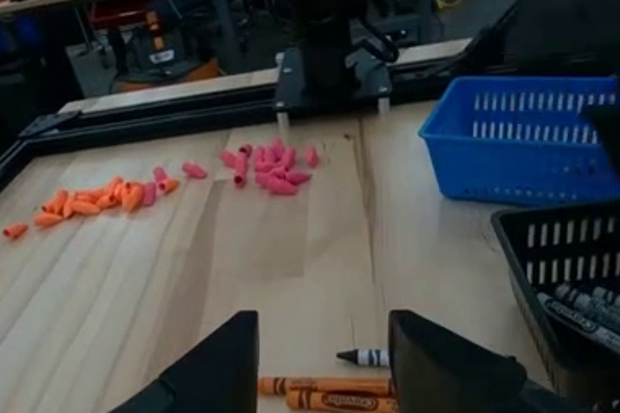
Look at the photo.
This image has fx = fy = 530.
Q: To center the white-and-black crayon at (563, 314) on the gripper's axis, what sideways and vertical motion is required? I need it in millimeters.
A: right by 135 millimetres / down by 72 millimetres
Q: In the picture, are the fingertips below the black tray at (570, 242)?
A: yes
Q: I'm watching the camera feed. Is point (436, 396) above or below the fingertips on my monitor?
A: below
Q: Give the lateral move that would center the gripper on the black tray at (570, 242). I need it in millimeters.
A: right by 146 millimetres
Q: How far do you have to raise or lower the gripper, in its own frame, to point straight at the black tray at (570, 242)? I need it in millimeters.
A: down by 41 millimetres
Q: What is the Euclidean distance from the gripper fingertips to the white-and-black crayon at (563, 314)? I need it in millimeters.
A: 214 millimetres
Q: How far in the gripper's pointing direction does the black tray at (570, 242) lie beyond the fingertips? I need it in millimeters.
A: 177 millimetres
